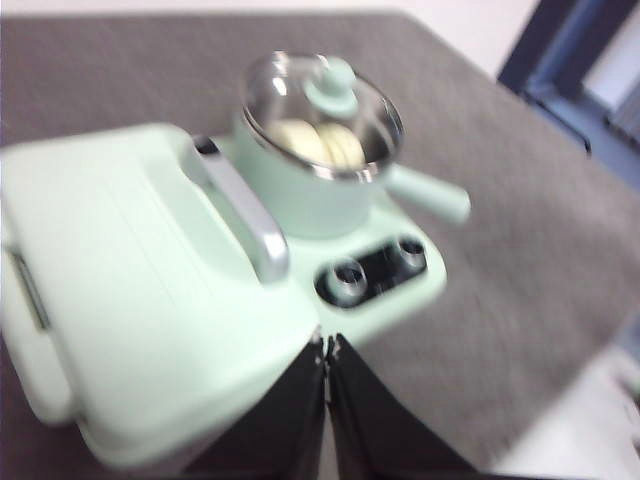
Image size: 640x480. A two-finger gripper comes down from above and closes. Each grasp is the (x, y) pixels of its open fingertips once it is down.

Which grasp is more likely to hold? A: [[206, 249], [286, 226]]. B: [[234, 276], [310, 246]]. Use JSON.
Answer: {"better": "A", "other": "off_balance"}

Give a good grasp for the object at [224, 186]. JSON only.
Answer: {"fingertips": [[191, 224], [271, 207]]}

